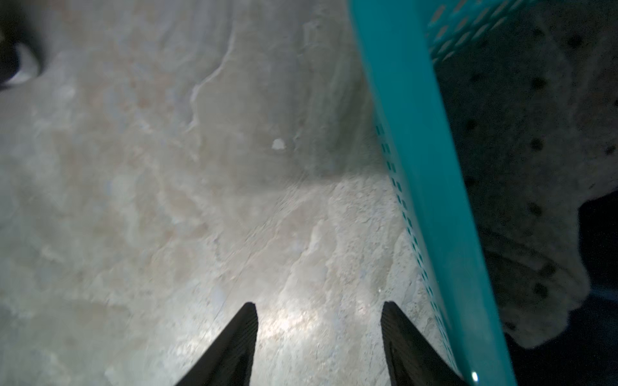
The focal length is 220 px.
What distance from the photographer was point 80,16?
12.3cm

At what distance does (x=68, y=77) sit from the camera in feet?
0.41

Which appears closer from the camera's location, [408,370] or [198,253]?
[408,370]

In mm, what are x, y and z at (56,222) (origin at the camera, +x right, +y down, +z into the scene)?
(-159, 18, 134)

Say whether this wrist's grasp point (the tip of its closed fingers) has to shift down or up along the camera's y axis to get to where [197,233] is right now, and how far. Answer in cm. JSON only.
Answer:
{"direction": "up", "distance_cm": 2.5}

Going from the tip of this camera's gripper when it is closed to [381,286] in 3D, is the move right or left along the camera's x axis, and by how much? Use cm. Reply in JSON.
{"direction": "right", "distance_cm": 5.2}

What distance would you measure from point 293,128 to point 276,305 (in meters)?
0.12

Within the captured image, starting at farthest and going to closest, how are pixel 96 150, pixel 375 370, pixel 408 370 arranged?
pixel 375 370 > pixel 96 150 > pixel 408 370

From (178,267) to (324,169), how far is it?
117mm

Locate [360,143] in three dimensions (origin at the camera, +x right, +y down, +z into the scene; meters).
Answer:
(0.033, -0.031, 0.148)

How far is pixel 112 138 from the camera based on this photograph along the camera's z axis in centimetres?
13.2

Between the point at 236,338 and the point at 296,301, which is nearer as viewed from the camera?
the point at 236,338

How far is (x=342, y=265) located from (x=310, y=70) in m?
0.13

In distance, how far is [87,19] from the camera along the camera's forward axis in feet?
0.40

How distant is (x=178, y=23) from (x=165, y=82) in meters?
0.03

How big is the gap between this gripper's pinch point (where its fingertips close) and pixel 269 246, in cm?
6.4

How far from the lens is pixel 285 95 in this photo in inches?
5.49

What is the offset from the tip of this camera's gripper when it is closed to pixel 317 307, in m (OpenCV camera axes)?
(0.004, 0.029, 0.064)

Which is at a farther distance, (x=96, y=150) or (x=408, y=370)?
(x=96, y=150)

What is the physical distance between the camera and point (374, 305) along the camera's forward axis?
16.4 centimetres

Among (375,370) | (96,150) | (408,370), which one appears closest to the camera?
(408,370)

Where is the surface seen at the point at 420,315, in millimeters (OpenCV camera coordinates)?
(85, 91, 170)

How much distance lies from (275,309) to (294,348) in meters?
0.03

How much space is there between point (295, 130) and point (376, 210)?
0.08 m

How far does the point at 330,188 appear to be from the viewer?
14.9 centimetres

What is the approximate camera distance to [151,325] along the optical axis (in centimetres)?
14.9

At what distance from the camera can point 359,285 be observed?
0.528ft
